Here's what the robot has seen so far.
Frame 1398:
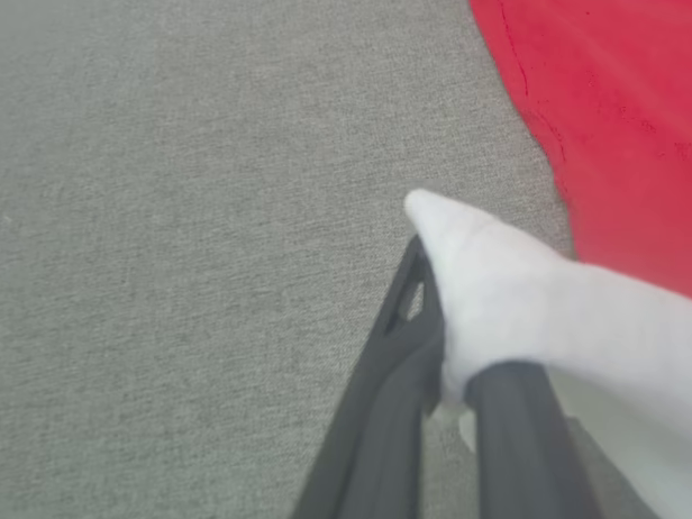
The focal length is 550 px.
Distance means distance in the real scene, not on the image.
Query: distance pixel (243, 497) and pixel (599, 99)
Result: 200 mm
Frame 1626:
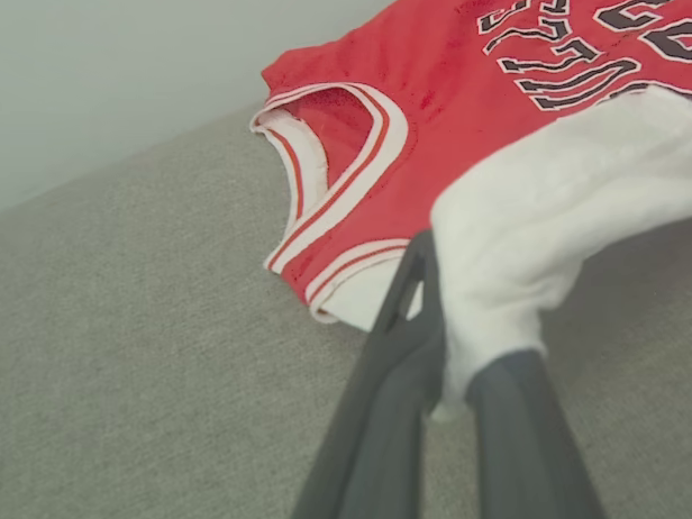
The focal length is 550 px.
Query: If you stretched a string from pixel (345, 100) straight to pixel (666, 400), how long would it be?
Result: My estimate is 256 mm.
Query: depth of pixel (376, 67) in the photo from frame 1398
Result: Pixel (376, 67) in the photo from frame 1398 sits about 262 mm away.
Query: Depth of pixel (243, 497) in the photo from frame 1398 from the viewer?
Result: The camera is 186 mm from pixel (243, 497) in the photo from frame 1398.
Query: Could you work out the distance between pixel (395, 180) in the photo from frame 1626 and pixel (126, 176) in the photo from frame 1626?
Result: approx 209 mm
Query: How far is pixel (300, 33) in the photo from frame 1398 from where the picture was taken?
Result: 292 mm or so.
